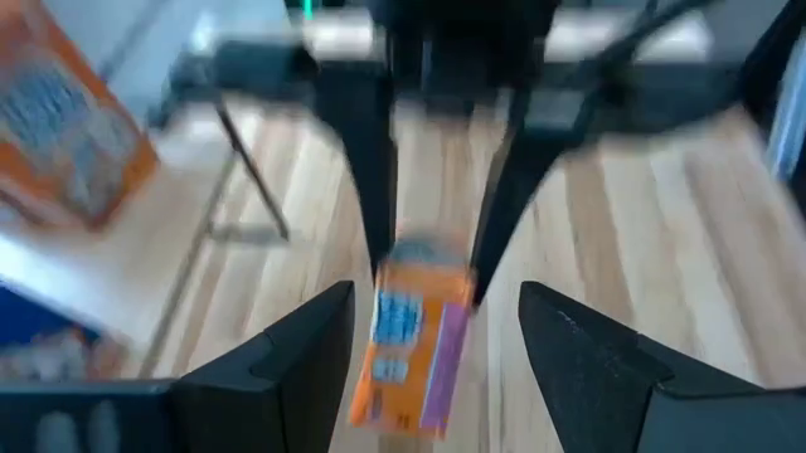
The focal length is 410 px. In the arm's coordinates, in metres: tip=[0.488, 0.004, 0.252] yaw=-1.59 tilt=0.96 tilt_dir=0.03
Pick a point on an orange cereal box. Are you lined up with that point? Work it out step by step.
Orange cereal box: at (423, 293)
Going straight down, the gripper lands at: (443, 358)
Gap right in the picture ~ -0.006 m
Gap up in the picture ~ 0.020 m
Picture right, in the arm's axes = (cos(yaw), sin(yaw)) = (cos(-1.59), sin(-1.59)) = (-0.019, -1.000)
Picture up, in the arm's axes = (-sin(yaw), cos(yaw)) = (1.000, -0.019)
Move = gap right * picture right + gap up * picture up = -0.006 * (-0.019, -1.000) + 0.020 * (1.000, -0.019) = (0.020, 0.006) m
Target = tip + move = (0.488, 0.004) + (0.020, 0.006) = (0.508, 0.010) m
Length of the move = sqrt(0.020**2 + 0.006**2) = 0.021 m
Lined up (within 0.02 m)? 0.021 >= 0.02, so no
